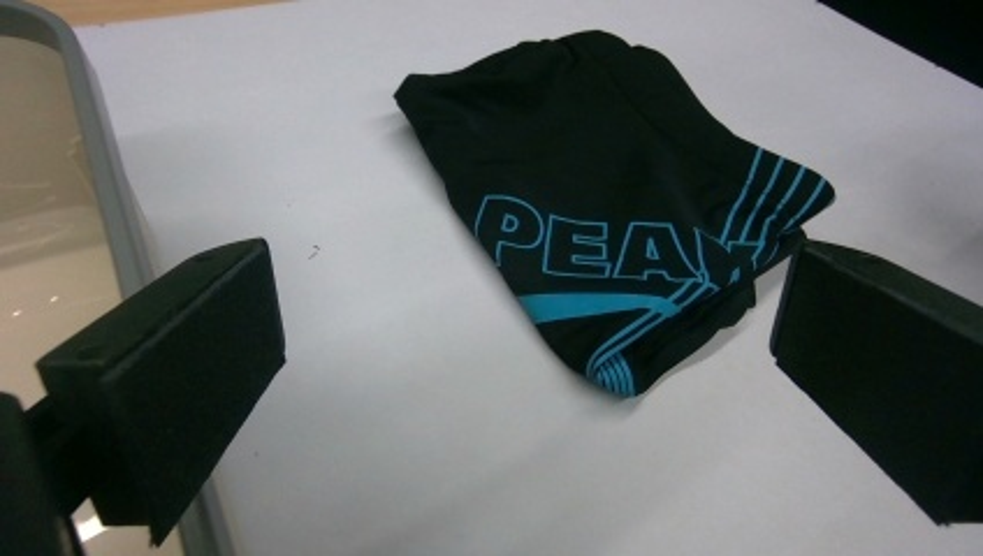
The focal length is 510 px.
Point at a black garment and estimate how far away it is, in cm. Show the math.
Pixel: (629, 211)
Opposite edges: (439, 75), (744, 309)
Apparent size = sqrt((744 - 439)^2 + (309 - 75)^2) = 384 px
Actual size: about 19.9 cm
Distance from the camera = focal length * actual size / apparent size = 510 * 19.9 / 384 = 26.4 cm
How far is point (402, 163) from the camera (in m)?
0.281
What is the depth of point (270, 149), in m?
0.274
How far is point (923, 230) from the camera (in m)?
0.303
